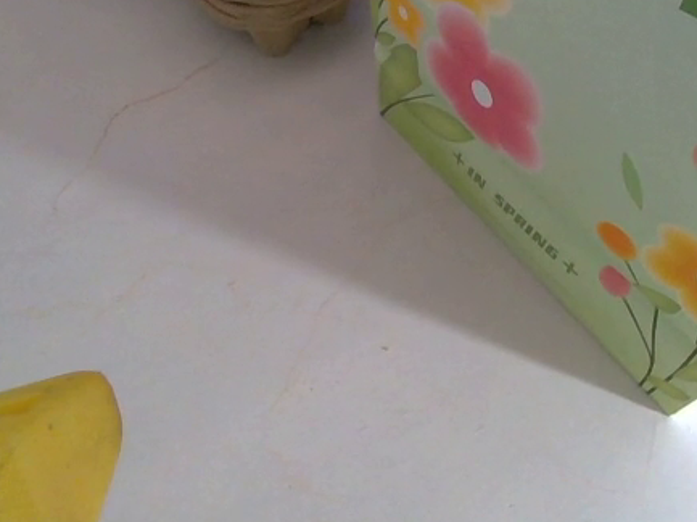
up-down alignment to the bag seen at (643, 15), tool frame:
up 3.6 centimetres
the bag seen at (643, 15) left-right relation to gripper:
right
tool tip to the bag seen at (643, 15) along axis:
9.9 centimetres
